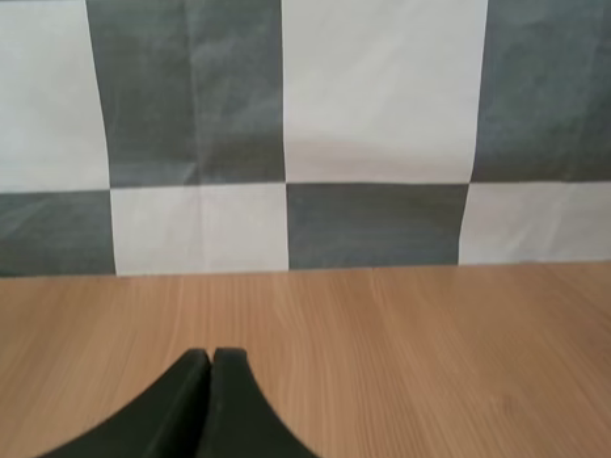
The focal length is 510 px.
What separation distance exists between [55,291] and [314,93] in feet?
0.912

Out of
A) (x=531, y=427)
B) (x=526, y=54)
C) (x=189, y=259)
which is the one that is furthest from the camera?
(x=189, y=259)

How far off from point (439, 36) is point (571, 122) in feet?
0.423

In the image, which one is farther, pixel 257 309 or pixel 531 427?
pixel 257 309

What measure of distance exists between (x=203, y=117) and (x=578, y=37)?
0.990 feet

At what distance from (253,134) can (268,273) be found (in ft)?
0.410

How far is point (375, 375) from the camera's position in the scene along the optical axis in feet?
1.128

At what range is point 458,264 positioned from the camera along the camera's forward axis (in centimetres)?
48.2

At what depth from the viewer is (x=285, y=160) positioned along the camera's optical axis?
444 millimetres

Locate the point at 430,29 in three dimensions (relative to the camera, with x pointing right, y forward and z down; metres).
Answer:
(0.098, 0.405, -0.157)

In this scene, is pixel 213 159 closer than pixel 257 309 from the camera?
No

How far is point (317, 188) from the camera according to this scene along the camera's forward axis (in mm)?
453

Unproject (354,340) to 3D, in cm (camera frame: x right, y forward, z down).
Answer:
(3.6, 37.8, 8.2)

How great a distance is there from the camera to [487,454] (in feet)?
0.947

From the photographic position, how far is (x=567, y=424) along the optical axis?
31.1cm

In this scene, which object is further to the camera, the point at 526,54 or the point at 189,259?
the point at 189,259

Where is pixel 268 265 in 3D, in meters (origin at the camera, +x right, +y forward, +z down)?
(-0.035, 0.465, 0.034)

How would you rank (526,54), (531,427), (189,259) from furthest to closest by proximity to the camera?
(189,259) → (526,54) → (531,427)

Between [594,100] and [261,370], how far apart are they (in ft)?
1.098

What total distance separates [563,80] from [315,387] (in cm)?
30.6

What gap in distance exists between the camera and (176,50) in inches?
16.23

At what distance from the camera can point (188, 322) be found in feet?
1.287

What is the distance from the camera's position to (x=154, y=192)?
446 mm
